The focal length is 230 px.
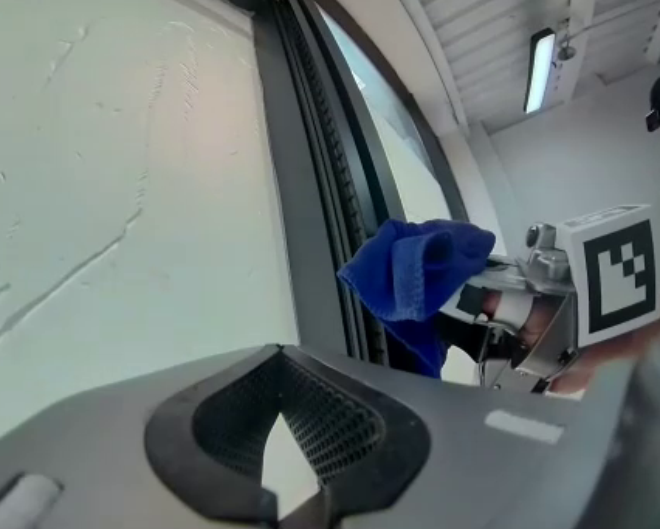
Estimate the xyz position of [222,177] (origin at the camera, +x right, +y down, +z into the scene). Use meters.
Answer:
(-0.098, -0.080, 0.190)

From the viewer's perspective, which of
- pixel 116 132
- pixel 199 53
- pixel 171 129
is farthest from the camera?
pixel 199 53

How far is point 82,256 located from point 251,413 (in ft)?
0.436

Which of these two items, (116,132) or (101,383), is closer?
(101,383)

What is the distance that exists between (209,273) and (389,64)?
1958 mm

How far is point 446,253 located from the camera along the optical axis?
0.507ft

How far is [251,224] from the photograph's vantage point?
0.691 ft

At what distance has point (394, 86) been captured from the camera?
1.528 meters

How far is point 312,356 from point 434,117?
107.53 inches

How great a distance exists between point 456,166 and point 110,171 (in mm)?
2932

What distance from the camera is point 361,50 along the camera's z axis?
114.9 cm

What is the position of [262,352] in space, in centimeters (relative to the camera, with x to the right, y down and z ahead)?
(-2.9, 4.0, 10.0)

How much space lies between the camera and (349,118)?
24.6 centimetres

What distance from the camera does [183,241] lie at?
0.152 meters

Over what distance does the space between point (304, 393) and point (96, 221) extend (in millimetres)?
158

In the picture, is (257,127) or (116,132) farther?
(257,127)

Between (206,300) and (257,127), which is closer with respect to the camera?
(206,300)

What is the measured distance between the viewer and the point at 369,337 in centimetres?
20.3

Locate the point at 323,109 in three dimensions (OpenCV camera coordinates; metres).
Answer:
(-0.001, -0.166, 0.221)

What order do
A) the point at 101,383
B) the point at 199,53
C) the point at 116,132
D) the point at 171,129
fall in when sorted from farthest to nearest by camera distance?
the point at 199,53, the point at 171,129, the point at 116,132, the point at 101,383

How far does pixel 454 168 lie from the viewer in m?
2.391

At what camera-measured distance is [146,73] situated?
131 millimetres

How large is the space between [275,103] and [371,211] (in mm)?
188
